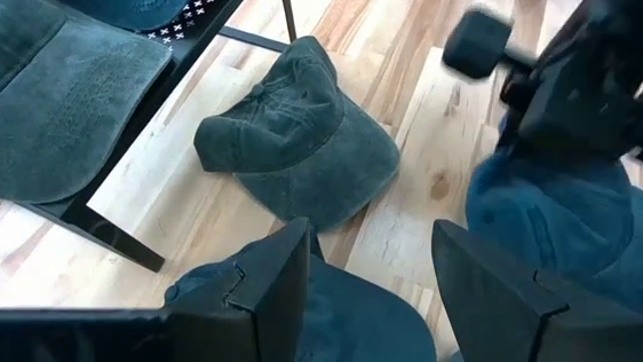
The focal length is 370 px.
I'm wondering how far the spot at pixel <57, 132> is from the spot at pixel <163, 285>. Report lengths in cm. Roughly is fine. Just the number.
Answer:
19
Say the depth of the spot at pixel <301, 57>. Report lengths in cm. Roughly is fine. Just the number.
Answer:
43
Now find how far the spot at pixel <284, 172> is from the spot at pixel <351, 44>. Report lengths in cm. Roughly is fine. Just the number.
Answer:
23
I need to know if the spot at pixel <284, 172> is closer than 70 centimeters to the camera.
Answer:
yep
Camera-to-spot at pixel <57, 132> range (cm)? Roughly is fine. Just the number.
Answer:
24
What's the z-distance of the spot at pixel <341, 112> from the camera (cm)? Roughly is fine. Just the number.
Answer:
41
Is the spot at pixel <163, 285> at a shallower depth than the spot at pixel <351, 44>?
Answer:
yep
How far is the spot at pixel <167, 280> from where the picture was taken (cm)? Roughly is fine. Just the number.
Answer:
38
